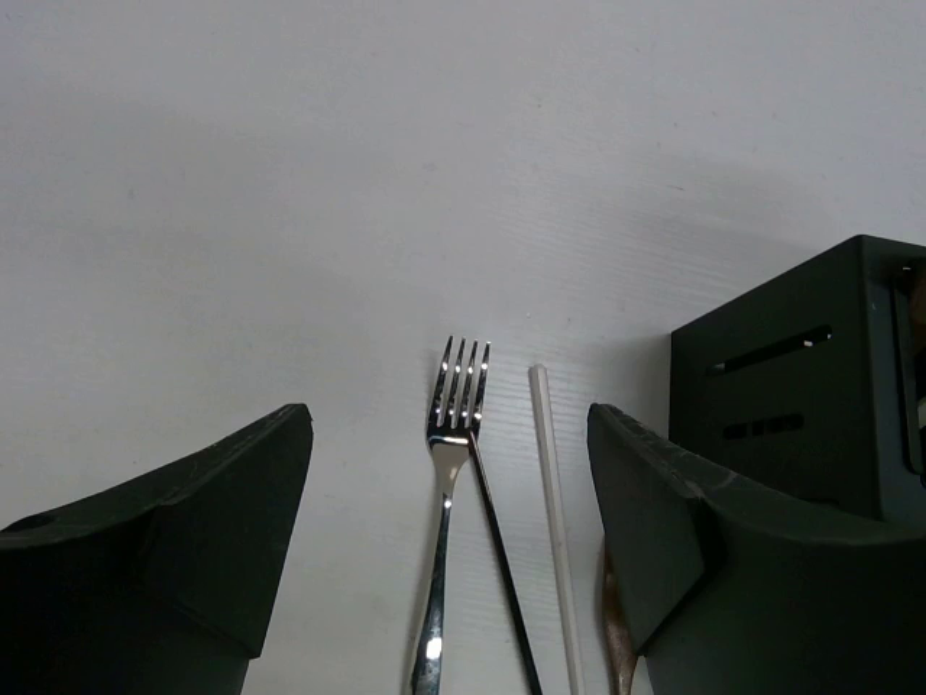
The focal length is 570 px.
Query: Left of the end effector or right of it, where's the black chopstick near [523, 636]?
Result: right
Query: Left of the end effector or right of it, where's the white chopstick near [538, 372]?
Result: right
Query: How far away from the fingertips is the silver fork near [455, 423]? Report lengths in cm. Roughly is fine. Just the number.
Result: 13
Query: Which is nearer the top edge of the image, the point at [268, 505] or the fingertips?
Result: The fingertips.
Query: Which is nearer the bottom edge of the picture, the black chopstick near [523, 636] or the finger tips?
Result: The black chopstick near [523, 636].
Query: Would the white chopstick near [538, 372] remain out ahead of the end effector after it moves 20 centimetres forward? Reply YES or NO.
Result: NO.
